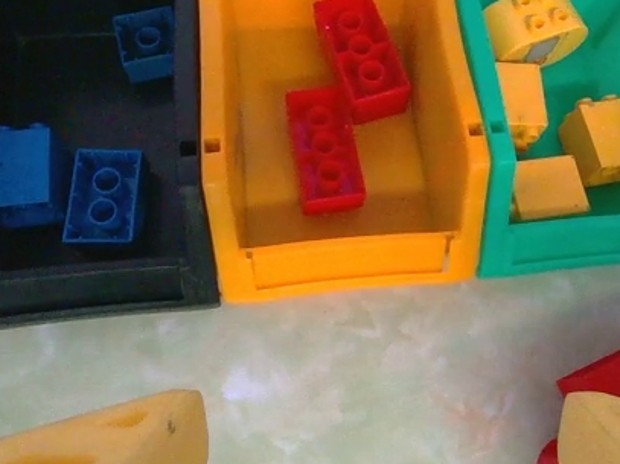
Prompt: Relative to the blue brick at <107, 212>, is steering to the left a move away from or toward it?
A) toward
B) away from
Response: A) toward

Prompt: If the blue lego at <22, 163> gets towed away from the middle of the image, which side goes last, left or right?
A) right
B) left
Response: A) right

